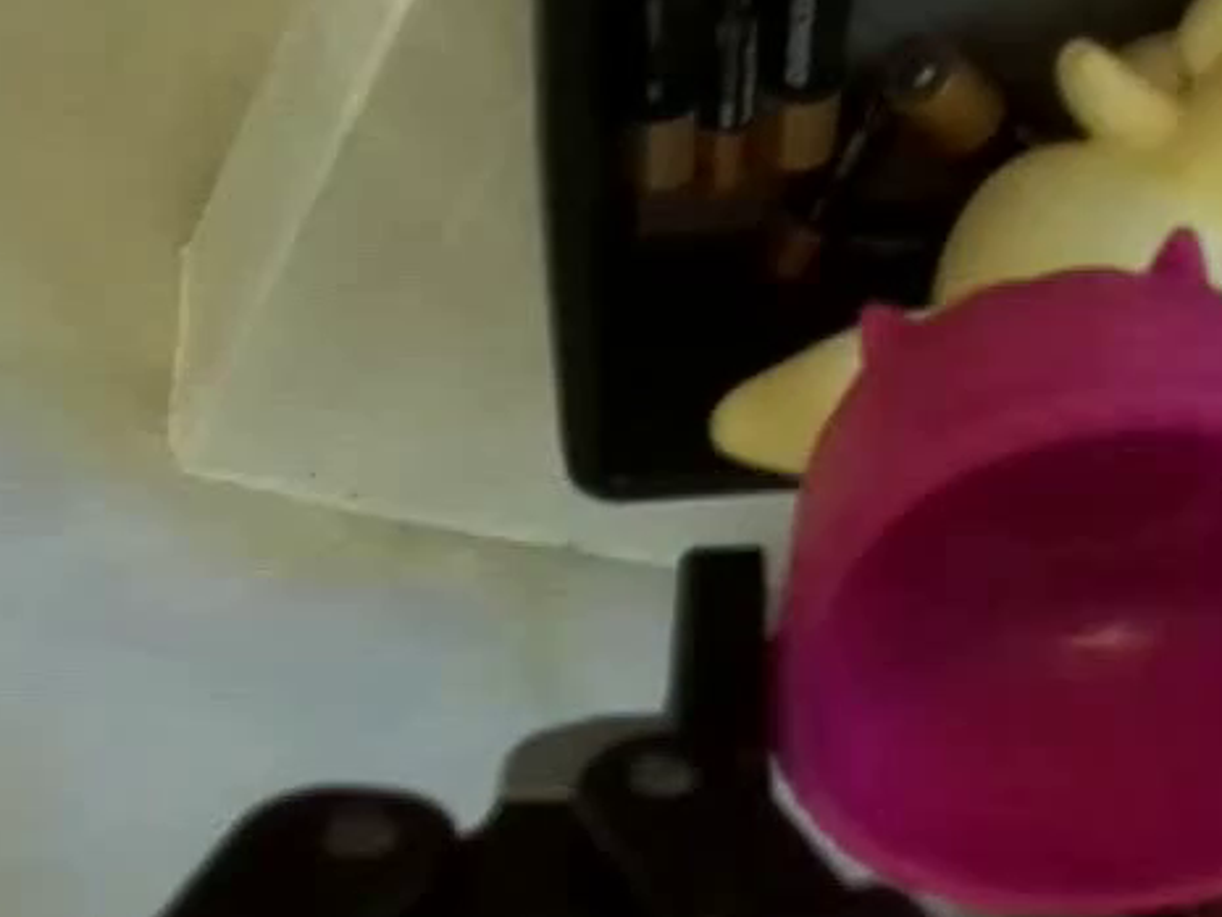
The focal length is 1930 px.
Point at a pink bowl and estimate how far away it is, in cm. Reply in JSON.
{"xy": [1126, 603], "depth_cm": 17.5}
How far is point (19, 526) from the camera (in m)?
0.366
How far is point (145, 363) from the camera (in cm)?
40.1
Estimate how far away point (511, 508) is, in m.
0.410
